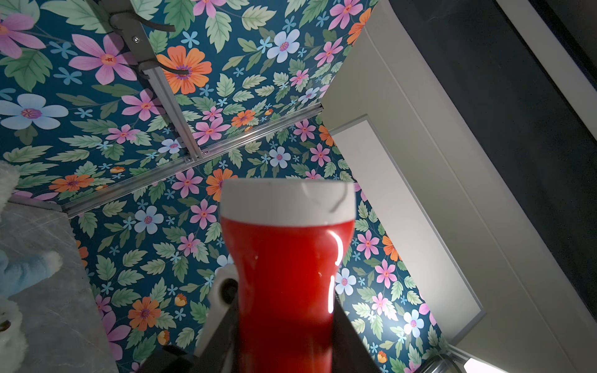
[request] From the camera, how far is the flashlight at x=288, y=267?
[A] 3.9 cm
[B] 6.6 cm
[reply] [B]
